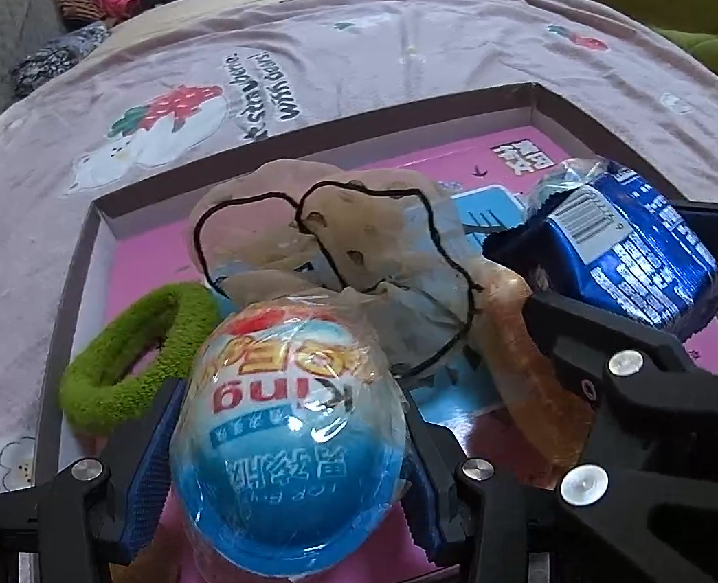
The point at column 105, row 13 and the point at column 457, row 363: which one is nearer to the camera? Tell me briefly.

The point at column 457, row 363 is closer.

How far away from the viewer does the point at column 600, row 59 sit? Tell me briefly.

Its depth is about 0.330 m.

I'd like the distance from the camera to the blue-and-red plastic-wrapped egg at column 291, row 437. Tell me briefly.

The camera is 0.071 m from the blue-and-red plastic-wrapped egg at column 291, row 437.

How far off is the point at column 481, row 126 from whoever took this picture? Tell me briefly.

0.253 m or so.

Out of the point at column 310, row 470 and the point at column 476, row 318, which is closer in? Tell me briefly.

The point at column 310, row 470, it seems.

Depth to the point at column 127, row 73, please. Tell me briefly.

Depth: 0.461 m.

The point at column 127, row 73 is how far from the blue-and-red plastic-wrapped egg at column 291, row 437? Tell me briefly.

About 0.588 m apart.

